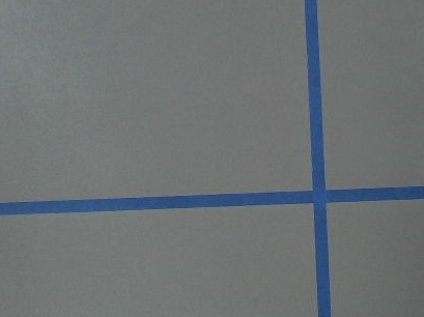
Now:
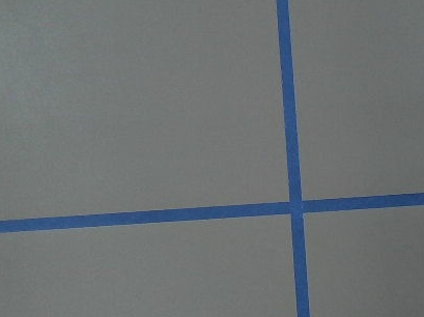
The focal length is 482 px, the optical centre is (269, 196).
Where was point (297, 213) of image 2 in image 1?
[320, 203]
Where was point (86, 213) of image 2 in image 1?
[103, 197]
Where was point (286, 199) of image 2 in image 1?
[309, 188]
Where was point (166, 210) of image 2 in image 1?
[185, 196]
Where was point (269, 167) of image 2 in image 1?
[292, 154]
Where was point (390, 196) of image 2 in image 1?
[417, 187]
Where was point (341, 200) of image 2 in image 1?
[366, 190]
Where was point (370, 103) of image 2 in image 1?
[399, 91]
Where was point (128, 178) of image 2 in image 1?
[146, 162]
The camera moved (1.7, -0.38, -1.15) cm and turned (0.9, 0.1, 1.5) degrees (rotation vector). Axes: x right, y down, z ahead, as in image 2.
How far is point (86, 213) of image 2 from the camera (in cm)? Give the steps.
Same point in image 1: (103, 197)
Lens distortion: small
With the camera's turn undone = (103, 197) rotated by (-0.9, -0.1, -1.5) degrees = (102, 209)
Shift in x = 102 - 86 = 16 px
Pixels from centre = 102 - 269 = -167 px
Depth = (focal length * move right - pixels from centre * move ahead) / shift = (482 * 1.7 - (-167) * (-1.15)) / 16 = (819.4 - 192.05) / 16 = 627.35 / 16 = 39.2 cm
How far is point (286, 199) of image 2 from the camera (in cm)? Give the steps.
Same point in image 1: (309, 188)
Lens distortion: small
With the camera's turn undone = (309, 188) rotated by (-0.9, -0.1, -1.5) degrees = (308, 195)
Shift in x = 308 - 286 = 22 px
Pixels from centre = 308 - 269 = 39 px
Depth = (focal length * move right - pixels from centre * move ahead) / shift = (482 * 1.7 - 39 * (-1.15)) / 22 = (819.4 - (-44.85)) / 22 = 864.25 / 22 = 39.3 cm
